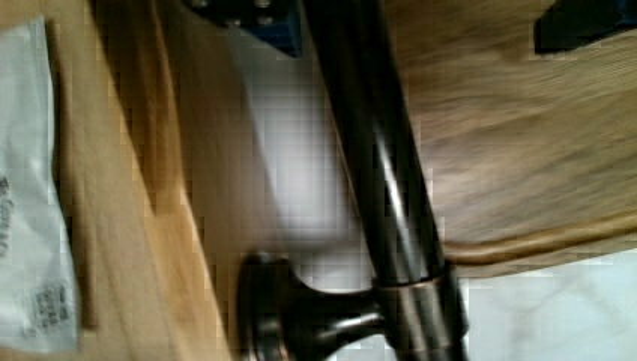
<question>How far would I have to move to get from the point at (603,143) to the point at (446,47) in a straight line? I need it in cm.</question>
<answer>Best guess: 7.6 cm.</answer>
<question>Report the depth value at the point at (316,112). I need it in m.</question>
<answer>I'd estimate 0.217 m.</answer>
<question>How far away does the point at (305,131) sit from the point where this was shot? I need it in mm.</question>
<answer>Close to 219 mm.</answer>
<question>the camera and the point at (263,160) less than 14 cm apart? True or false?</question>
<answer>False</answer>
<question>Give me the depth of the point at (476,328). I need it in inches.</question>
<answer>Its depth is about 8.7 in.</answer>
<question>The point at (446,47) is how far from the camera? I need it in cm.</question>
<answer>19.7 cm, roughly.</answer>
